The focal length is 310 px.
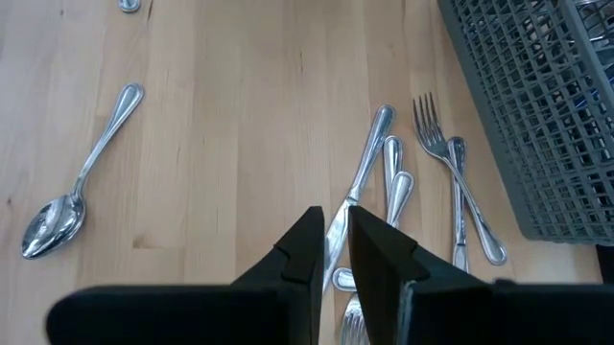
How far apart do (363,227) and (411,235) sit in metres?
0.249

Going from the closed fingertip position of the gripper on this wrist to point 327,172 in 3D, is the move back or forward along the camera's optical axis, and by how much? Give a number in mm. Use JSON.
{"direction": "forward", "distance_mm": 209}

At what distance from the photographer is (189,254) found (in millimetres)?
289

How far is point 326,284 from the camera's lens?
29.5 cm

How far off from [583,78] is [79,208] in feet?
1.409

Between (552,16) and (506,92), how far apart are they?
0.077m

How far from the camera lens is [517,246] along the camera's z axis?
0.321 metres

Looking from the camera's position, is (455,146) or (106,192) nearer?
(106,192)

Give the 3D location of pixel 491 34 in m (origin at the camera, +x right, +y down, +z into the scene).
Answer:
(0.183, -0.135, 0.305)

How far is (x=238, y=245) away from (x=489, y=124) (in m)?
0.293

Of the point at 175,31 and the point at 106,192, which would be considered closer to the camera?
the point at 106,192

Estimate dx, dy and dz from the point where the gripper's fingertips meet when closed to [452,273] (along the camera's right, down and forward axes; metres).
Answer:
(0.019, 0.002, -0.047)

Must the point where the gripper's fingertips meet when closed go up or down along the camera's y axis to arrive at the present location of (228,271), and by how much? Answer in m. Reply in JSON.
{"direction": "down", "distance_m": 0.075}

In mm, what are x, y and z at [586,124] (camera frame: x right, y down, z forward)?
(216, -36, 238)

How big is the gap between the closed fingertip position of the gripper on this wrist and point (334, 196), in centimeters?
20.5

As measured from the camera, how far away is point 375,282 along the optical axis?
77 mm

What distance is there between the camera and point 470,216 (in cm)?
32.3

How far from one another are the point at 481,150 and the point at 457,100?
0.063m

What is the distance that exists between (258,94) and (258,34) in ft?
0.236

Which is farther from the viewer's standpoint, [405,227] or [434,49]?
[434,49]

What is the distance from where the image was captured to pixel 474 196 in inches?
12.93

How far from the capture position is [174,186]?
0.300 m

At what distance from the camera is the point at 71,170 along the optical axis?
0.964 ft

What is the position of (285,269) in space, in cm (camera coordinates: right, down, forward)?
(-0.4, 2.0, 6.3)

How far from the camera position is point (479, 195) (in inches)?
12.95
